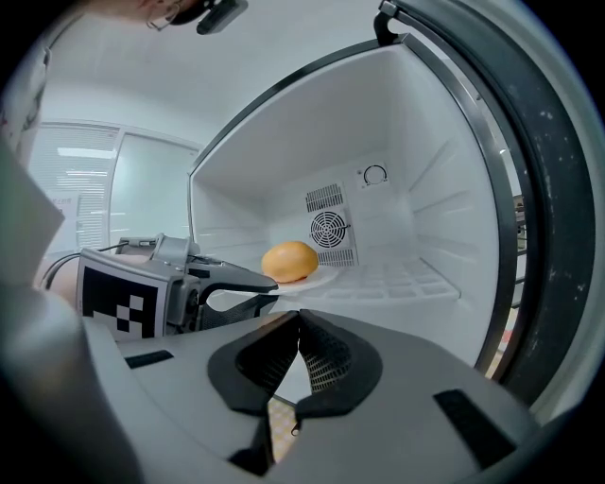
Depth to the spot at (250,139), please. Answer in cm.

Around 17.8 centimeters

Estimate the distance from the camera to the fan vent near (327,227). Answer in cm.

Around 31.9 centimeters

Looking at this photo, is the dial near (375,174) or the spot at (233,285) farther from where the picture was taken?

The dial near (375,174)

Depth estimate for the spot at (352,162), please. Answer in cm.

Around 27.5 centimeters

Where along the depth axis is the spot at (223,249), counting from the camera in cm?

Around 27.6 centimeters

Guess how far the spot at (226,141) is from the lens. Answer in cm.

Around 17.0 centimeters

How far does the camera sit from the spot at (243,131) in cm?

Around 16.1 centimeters

how far away is the spot at (236,260) from the camera in this shot
Answer in cm.

Around 30.0 centimeters

